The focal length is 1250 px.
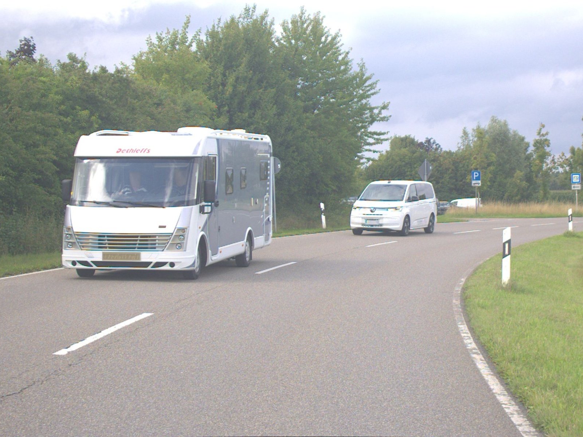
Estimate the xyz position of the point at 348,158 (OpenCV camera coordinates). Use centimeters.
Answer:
(247, -254, 5376)

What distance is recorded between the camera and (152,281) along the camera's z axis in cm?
2046

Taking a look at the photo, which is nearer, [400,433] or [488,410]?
[400,433]

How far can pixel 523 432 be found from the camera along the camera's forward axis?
8195mm

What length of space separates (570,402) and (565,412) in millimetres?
482

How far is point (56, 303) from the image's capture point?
53.3ft

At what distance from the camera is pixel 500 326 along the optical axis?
45.8 feet

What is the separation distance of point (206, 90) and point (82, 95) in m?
9.54

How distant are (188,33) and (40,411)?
153 ft

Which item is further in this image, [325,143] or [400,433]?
[325,143]

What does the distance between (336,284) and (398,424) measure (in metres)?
12.3

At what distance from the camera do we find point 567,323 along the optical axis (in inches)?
591

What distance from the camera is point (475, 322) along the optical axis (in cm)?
1523

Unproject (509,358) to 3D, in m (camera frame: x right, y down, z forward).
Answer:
(1.99, 1.27, 11.38)

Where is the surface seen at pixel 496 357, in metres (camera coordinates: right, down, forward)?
(1.95, 1.32, 11.88)

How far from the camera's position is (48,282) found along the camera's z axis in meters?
19.8

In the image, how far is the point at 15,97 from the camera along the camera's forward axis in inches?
1261

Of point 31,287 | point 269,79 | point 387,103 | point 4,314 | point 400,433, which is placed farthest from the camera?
point 387,103

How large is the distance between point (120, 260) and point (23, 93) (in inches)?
409

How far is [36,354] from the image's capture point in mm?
11226

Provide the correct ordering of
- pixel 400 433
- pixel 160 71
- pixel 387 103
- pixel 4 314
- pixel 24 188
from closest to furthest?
pixel 400 433 < pixel 4 314 < pixel 24 188 < pixel 160 71 < pixel 387 103

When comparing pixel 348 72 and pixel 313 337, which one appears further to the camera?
pixel 348 72

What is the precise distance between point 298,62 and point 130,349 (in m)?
42.6
